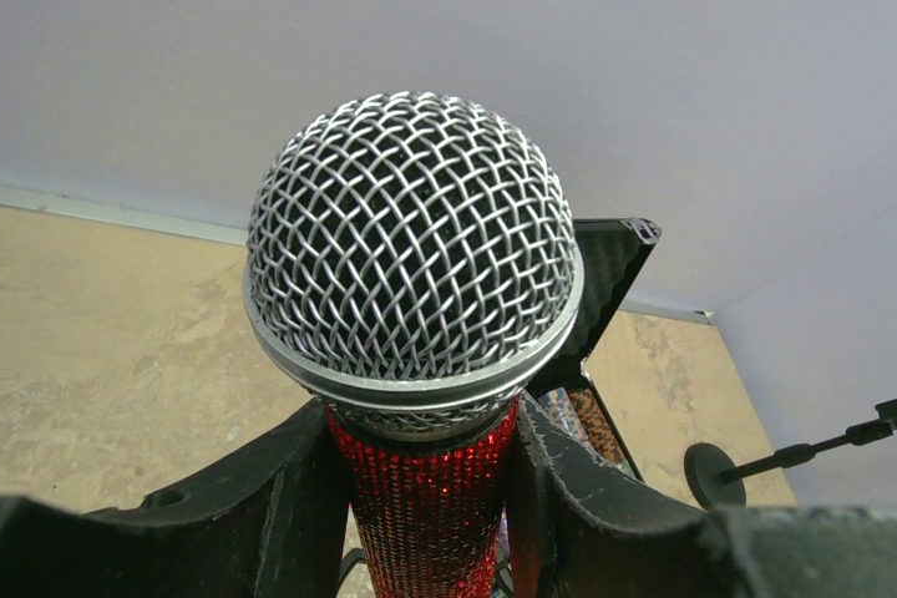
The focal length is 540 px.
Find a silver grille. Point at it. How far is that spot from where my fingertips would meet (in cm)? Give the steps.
Where the fingertips would meet: pixel (427, 391), depth ≈ 14.8 cm
Silver grille: pixel (414, 277), depth ≈ 6.6 cm
Ahead = object depth - fingertip depth = 6.6 - 14.8 = -8.2 cm
Right of the fingertips ≈ 0.3 cm
Down from the fingertips ≈ -2.7 cm
Distance = sqrt(ahead^2 + right^2 + down^2) = sqrt((-8.2)^2 + 0.3^2 + (-2.7)^2) = 8.6 cm
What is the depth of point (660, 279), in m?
0.886
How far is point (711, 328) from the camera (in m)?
0.996
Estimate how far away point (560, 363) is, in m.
0.678
